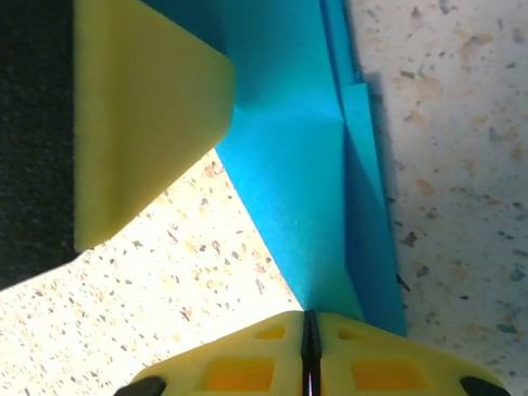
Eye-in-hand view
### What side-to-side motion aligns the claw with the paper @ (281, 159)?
Left by 6 mm.

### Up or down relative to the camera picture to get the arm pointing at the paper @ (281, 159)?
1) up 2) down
1)

